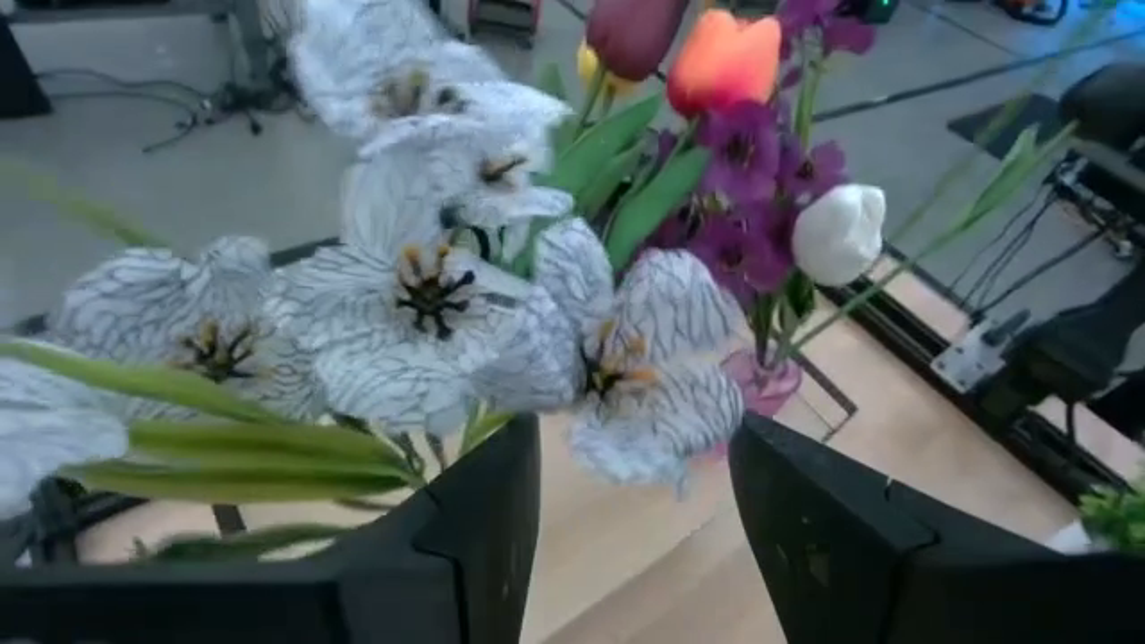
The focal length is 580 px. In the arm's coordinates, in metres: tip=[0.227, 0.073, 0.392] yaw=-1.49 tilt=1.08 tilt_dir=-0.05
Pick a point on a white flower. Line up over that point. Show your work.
White flower: pixel (430, 306)
Where the gripper would land: (630, 429)
Error right in the image: about -0.041 m
Error up in the image: about 0.018 m
Image right, in the arm's axes = (cos(yaw), sin(yaw)) = (cos(-1.49), sin(-1.49)) = (0.081, -0.997)
Image up, in the arm's axes = (-sin(yaw), cos(yaw)) = (0.997, 0.081)
Move = error right * image right + error up * image up = -0.041 * (0.081, -0.997) + 0.018 * (0.997, 0.081) = (0.015, 0.042) m
New position = tip + move = (0.227, 0.073) + (0.015, 0.042) = (0.242, 0.115) m
Distance to move = sqrt(0.015^2 + 0.042^2) = 0.045 m
Lined up to begin with (within 0.02 m)? 0.045 >= 0.02, so no
